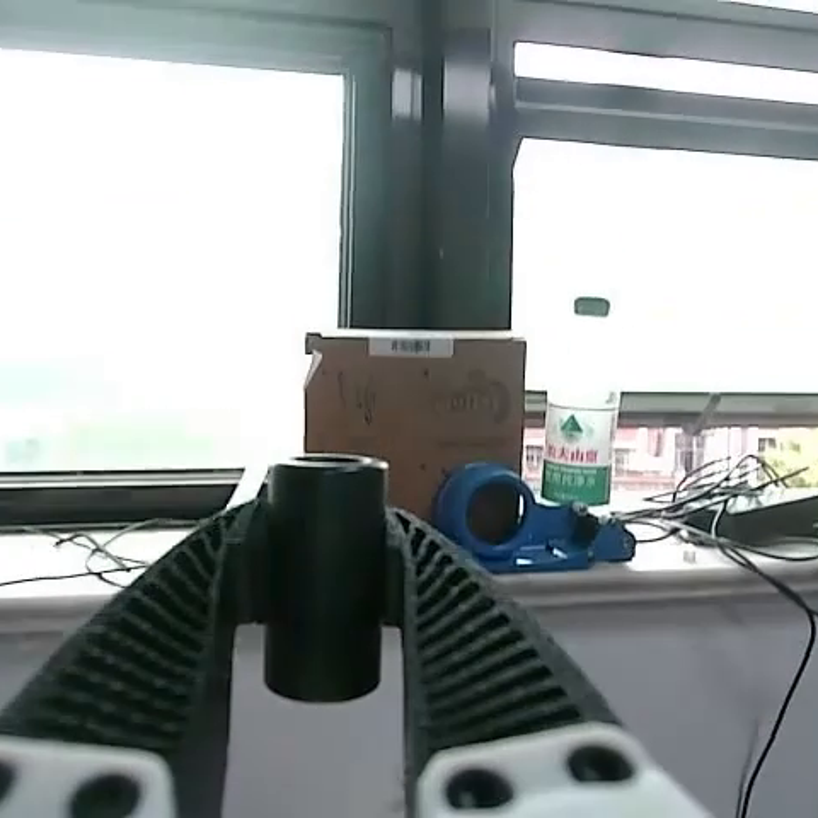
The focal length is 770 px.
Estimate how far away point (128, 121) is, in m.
0.833
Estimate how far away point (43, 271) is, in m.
0.832
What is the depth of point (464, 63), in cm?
78.8
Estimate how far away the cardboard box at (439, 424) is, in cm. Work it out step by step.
Real span ≈ 18.3 cm
Edges: (305, 423), (521, 426)
Apparent span = sqrt((521 - 305)^2 + (426 - 423)^2) = 216 px
Depth = focal length * real span / apparent span = 770 * 18.3 / 216 = 65.2 cm
